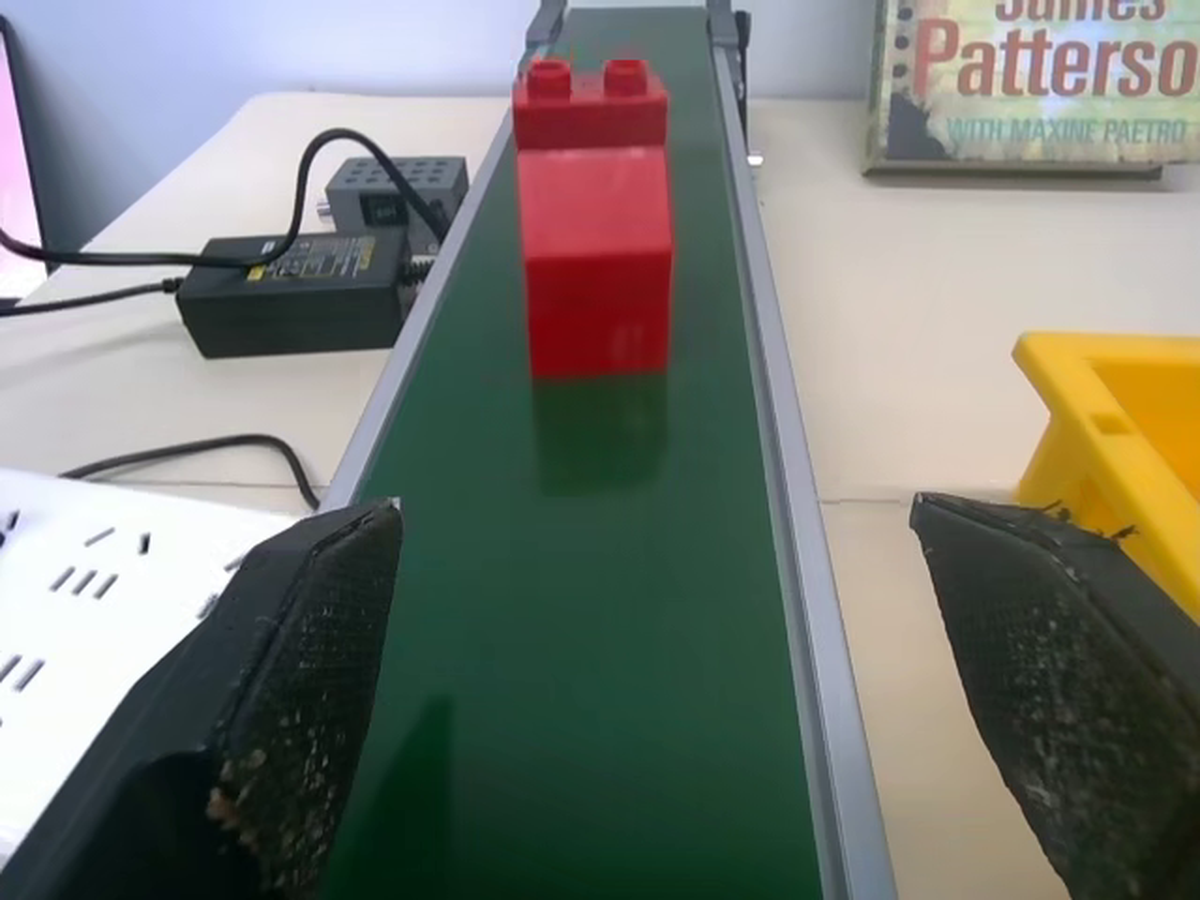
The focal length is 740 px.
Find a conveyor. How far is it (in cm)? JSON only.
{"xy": [600, 619], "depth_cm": 12.0}
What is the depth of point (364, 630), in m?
0.085
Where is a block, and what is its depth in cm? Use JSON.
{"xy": [591, 225], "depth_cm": 15.6}
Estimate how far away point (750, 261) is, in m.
0.206
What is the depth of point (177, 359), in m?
0.312
